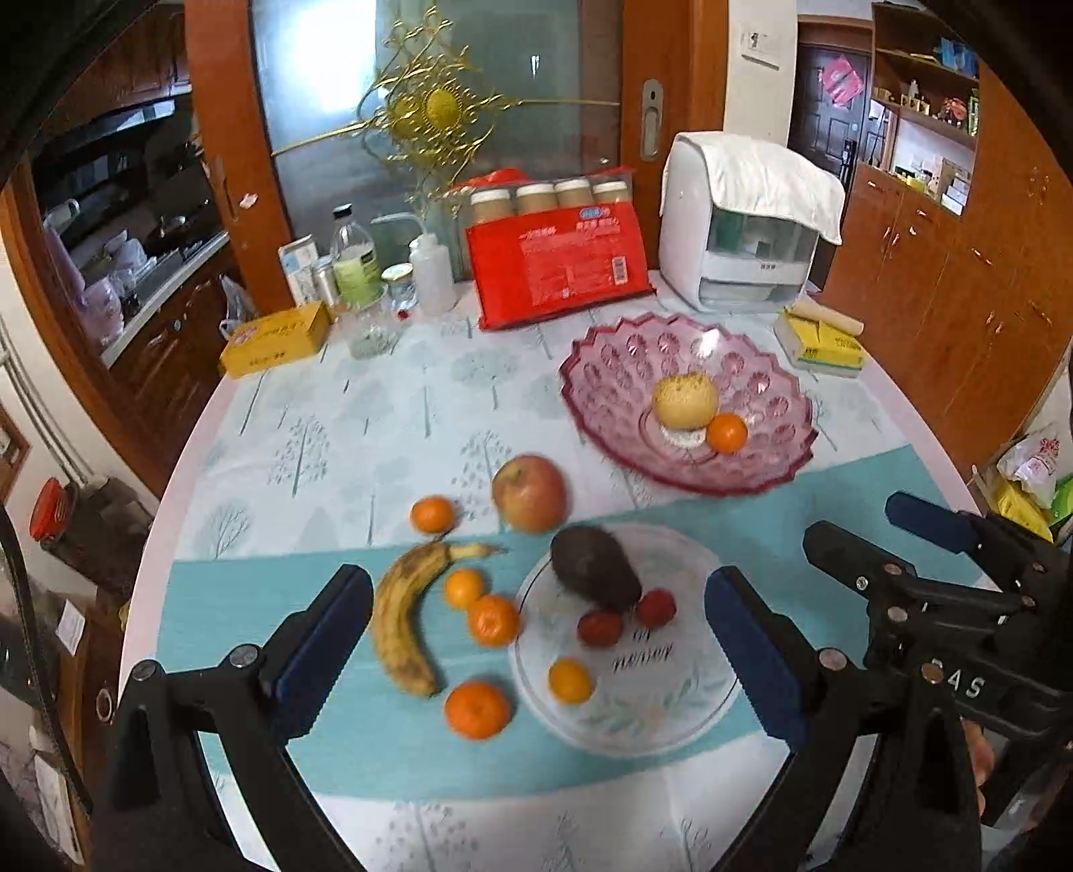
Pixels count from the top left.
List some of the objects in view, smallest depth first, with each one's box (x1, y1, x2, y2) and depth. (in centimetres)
- orange tangerine: [444, 679, 511, 741], 23.7 cm
- orange tangerine: [548, 658, 595, 705], 25.8 cm
- round printed placemat: [510, 523, 740, 757], 27.2 cm
- yellow banana: [371, 541, 500, 698], 27.5 cm
- orange tangerine: [467, 594, 521, 647], 28.5 cm
- dark avocado: [550, 525, 642, 612], 30.1 cm
- orange tangerine: [443, 567, 485, 610], 30.8 cm
- red apple: [492, 455, 568, 534], 33.7 cm
- orange tangerine: [410, 496, 455, 535], 34.6 cm
- pink glass bowl: [560, 315, 817, 496], 46.1 cm
- yellow box: [775, 313, 864, 375], 49.0 cm
- red plastic package: [466, 201, 652, 330], 53.1 cm
- yellow box: [220, 302, 330, 378], 54.0 cm
- white plastic container: [410, 233, 457, 317], 56.0 cm

